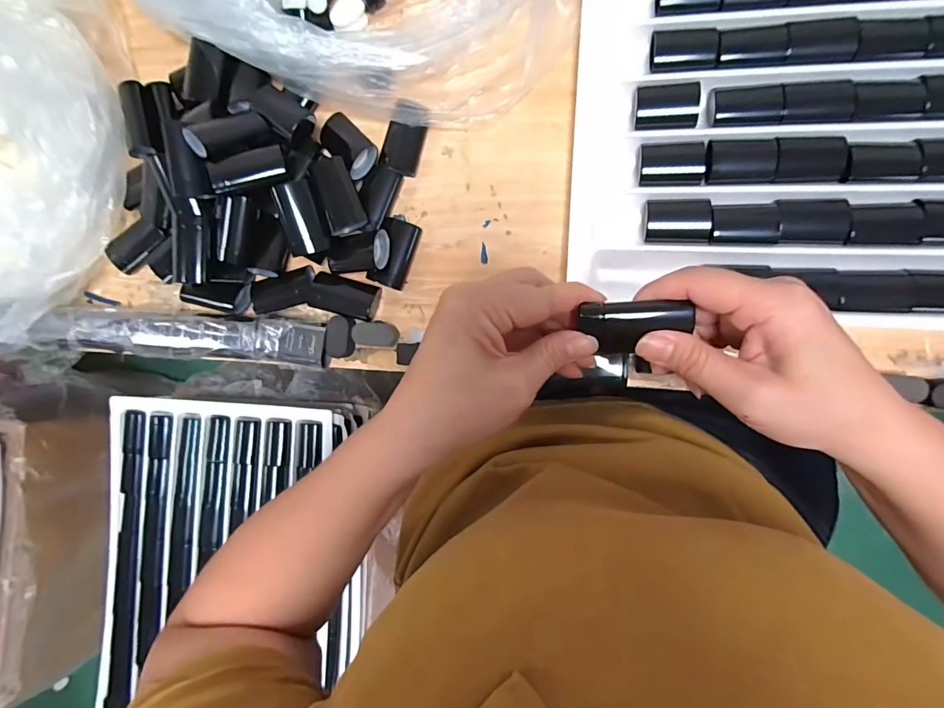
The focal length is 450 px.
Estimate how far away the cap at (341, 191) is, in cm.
38.4
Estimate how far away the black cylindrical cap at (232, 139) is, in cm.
37.0
